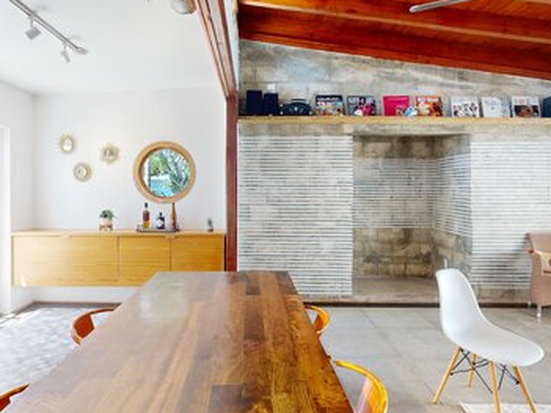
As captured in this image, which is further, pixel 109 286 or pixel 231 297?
pixel 109 286

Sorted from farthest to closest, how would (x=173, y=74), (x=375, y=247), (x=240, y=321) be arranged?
(x=375, y=247), (x=173, y=74), (x=240, y=321)

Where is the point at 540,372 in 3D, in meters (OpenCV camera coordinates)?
(1.97, 1.24, 3.42)

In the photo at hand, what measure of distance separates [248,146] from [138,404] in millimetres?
4046

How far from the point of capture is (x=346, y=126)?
509 cm

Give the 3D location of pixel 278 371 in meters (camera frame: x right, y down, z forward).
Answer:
(0.01, 0.54, 1.45)

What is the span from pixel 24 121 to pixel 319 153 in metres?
3.57

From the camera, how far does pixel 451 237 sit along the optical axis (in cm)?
573

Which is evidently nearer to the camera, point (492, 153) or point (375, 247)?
point (492, 153)

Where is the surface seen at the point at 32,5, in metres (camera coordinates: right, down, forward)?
(-1.66, -1.37, 2.86)

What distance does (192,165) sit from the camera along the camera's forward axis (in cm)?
531

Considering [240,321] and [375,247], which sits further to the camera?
[375,247]

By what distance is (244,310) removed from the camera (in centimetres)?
213

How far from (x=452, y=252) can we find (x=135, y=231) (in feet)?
12.9

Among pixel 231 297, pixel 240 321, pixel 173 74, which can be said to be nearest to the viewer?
pixel 240 321

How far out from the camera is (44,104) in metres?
5.31

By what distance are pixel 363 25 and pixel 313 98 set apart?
96cm

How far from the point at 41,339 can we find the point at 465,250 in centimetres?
471

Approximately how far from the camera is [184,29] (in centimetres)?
335

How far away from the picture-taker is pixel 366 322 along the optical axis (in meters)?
4.55

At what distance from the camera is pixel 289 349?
1.64 meters

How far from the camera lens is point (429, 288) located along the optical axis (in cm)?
572

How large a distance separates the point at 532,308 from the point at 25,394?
17.8 feet
